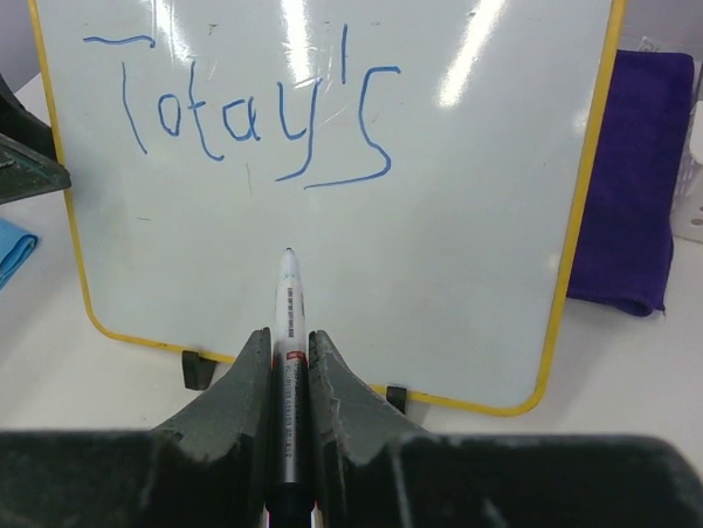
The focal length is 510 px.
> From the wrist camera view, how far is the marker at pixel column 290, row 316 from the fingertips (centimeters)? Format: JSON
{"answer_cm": 1.5}
